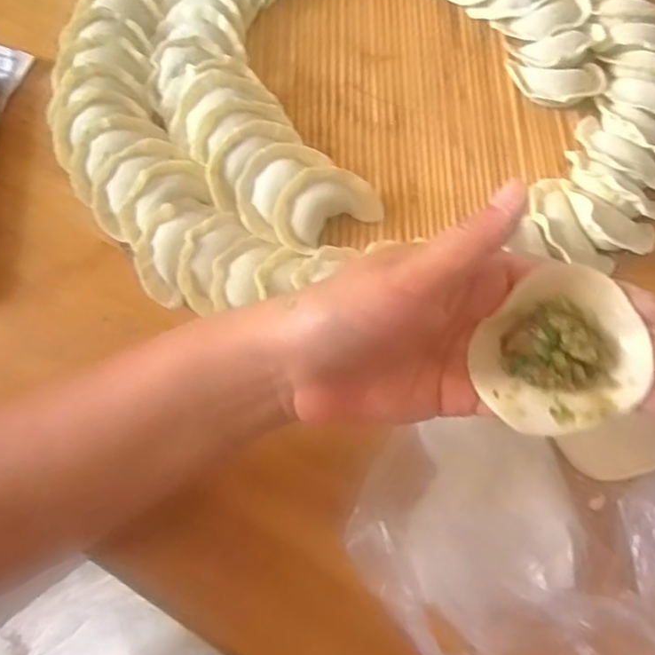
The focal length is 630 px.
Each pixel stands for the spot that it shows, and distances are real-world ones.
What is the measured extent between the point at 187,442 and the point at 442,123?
10.17 inches

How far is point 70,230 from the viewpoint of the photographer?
39.4cm

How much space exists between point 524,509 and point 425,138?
226 millimetres

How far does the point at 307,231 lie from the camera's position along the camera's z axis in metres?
0.36

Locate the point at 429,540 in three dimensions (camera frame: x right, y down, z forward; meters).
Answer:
(0.051, 0.105, 0.325)

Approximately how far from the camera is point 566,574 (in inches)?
12.32

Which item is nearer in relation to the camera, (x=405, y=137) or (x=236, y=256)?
(x=236, y=256)

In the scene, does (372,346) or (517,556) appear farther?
(517,556)

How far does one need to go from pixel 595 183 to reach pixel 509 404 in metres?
0.18

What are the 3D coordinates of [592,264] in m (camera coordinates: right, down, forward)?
(0.152, -0.037, 0.357)

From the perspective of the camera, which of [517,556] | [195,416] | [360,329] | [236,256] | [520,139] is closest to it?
[360,329]

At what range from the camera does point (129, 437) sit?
0.854 feet

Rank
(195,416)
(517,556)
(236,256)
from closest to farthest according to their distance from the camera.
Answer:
(195,416) → (517,556) → (236,256)

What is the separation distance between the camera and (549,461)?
0.33 meters

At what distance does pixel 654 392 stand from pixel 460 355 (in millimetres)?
72

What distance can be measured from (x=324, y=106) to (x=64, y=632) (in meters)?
0.39

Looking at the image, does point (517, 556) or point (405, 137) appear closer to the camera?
point (517, 556)

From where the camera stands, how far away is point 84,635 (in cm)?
43.0

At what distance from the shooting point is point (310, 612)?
35.9 cm

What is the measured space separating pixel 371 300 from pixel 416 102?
0.23 meters

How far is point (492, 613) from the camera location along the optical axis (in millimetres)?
308

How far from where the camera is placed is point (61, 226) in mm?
393

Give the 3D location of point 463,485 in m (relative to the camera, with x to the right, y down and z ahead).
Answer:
(0.068, 0.078, 0.324)
